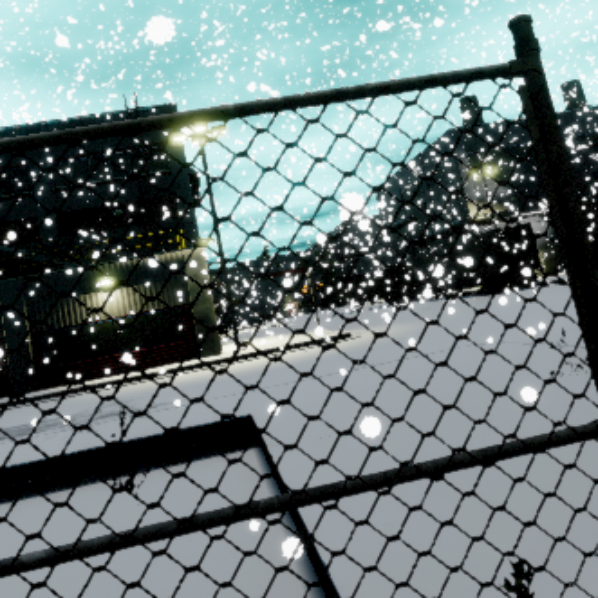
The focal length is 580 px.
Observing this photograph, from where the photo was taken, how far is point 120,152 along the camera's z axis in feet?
109

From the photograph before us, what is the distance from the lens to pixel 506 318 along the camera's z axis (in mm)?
19485

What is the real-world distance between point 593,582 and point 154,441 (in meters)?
6.67

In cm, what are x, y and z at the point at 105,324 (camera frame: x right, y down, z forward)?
(-862, 100, 2536)

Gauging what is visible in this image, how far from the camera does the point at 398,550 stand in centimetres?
336

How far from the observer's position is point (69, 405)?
716 inches

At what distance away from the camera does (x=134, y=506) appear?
677 cm

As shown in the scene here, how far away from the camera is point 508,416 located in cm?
574

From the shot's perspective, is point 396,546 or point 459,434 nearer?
point 396,546

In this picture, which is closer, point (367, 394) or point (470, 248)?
point (367, 394)

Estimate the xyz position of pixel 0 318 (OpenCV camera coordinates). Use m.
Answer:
(-12.96, 0.76, 24.55)

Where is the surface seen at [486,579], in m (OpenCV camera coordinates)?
(0.85, 1.26, 2.88)

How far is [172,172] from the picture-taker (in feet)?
110

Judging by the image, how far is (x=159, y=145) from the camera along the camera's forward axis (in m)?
33.7

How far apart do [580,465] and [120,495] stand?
5.39 metres

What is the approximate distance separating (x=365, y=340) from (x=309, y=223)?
2023 cm

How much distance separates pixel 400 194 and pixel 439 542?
6865 cm

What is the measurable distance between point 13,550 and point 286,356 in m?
15.2

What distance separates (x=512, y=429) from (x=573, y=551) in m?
2.34

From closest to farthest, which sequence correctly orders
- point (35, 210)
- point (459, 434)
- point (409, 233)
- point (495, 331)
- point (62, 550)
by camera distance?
point (62, 550)
point (459, 434)
point (495, 331)
point (35, 210)
point (409, 233)

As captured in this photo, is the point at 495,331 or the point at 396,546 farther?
the point at 495,331

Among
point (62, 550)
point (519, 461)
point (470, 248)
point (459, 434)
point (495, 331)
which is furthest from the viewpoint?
point (470, 248)

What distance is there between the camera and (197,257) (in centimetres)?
2577
